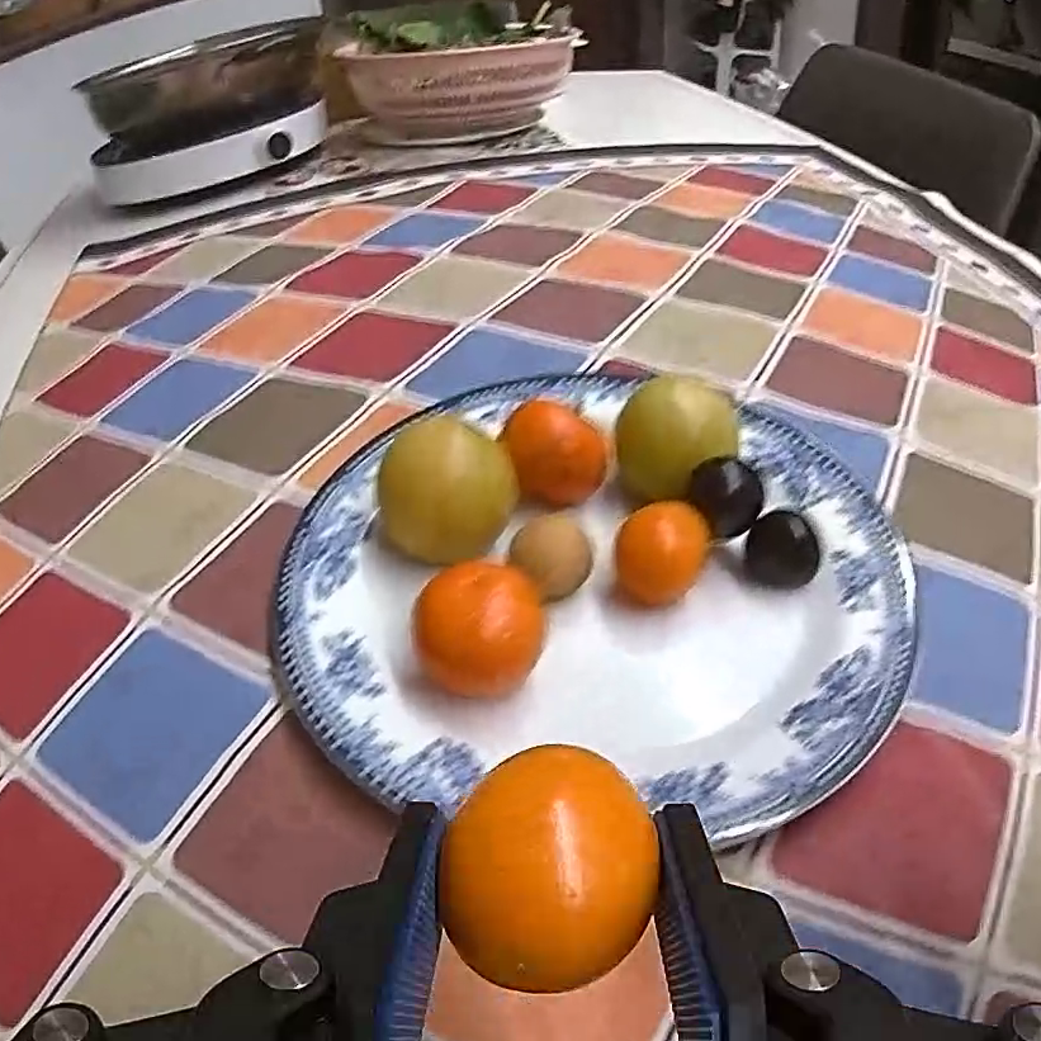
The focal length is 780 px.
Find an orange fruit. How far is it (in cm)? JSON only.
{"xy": [545, 867], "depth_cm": 9.7}
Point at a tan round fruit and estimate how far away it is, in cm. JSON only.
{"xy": [545, 548], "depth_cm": 24.9}
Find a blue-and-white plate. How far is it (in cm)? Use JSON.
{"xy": [743, 703], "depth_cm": 23.3}
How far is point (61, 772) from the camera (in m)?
0.221
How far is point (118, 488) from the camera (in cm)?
31.5
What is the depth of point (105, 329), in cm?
42.9
